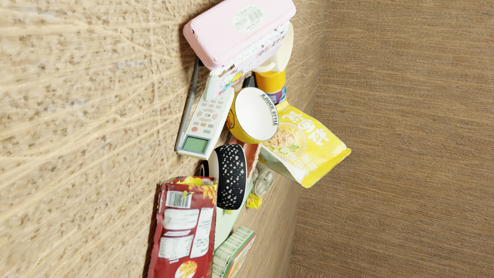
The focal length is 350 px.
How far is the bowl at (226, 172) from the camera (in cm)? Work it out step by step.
Opposite edges: (224, 144), (224, 209)
Real span across the line of sight: about 11.7 cm
Span in pixels = 209 - 144 = 65 px
Distance from the camera = focal length * real span / span in pixels = 350 * 11.7 / 65 = 63.0 cm
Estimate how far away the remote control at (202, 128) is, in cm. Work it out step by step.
Opposite edges: (229, 87), (197, 158)
Real span across the line of sight: about 12.8 cm
Span in pixels = sqrt((229 - 197)^2 + (158 - 87)^2) = 78 px
Distance from the camera = focal length * real span / span in pixels = 350 * 12.8 / 78 = 57.4 cm
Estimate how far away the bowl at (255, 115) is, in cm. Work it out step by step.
Opposite edges: (252, 87), (252, 143)
Real span across the line of sight: about 11.8 cm
Span in pixels = 143 - 87 = 56 px
Distance from the camera = focal length * real span / span in pixels = 350 * 11.8 / 56 = 73.8 cm
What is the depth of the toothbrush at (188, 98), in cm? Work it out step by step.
Opposite edges: (200, 60), (175, 151)
Real span across the line of sight: about 14.5 cm
Span in pixels = sqrt((200 - 175)^2 + (151 - 60)^2) = 94 px
Distance from the camera = focal length * real span / span in pixels = 350 * 14.5 / 94 = 54.0 cm
